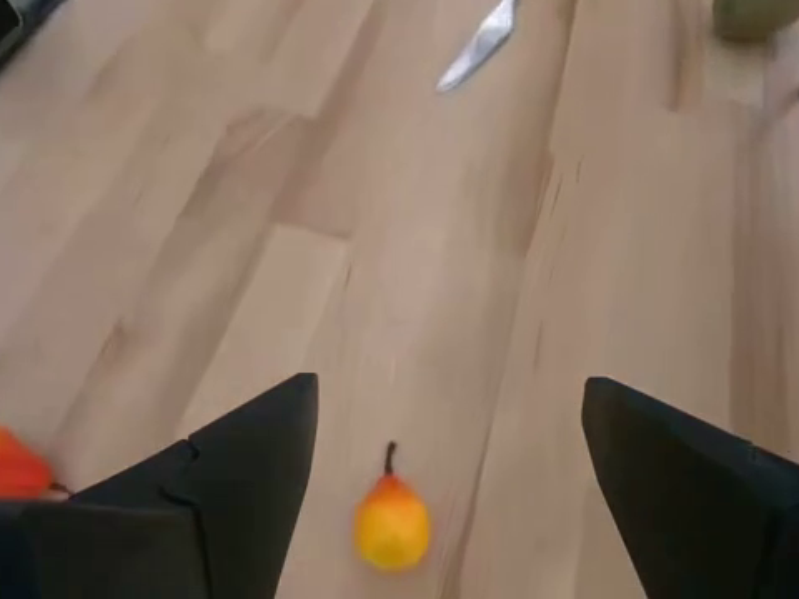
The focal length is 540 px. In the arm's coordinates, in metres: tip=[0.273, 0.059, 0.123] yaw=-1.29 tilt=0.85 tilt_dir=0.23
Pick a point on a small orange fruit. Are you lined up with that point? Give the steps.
Small orange fruit: at (393, 514)
Spot straight below the gripper: (419, 489)
Gap right in the picture ≈ -0.009 m
Gap up in the picture ≈ -0.011 m
Picture right, in the arm's axes = (cos(yaw), sin(yaw)) = (cos(-1.29), sin(-1.29)) = (0.277, -0.961)
Picture up, in the arm's axes = (-sin(yaw), cos(yaw)) = (0.961, 0.277)
Move = gap right · picture right + gap up · picture up = -0.009 · (0.277, -0.961) + (-0.011) · (0.961, 0.277) = (-0.013, 0.006) m
Goal = tip + move = (0.273, 0.059) + (-0.013, 0.006) = (0.260, 0.065) m
Length of the move = √((-0.013)² + 0.006²) = 0.014 m
Lined up (within 0.02 m)? 0.014 < 0.02, so yes
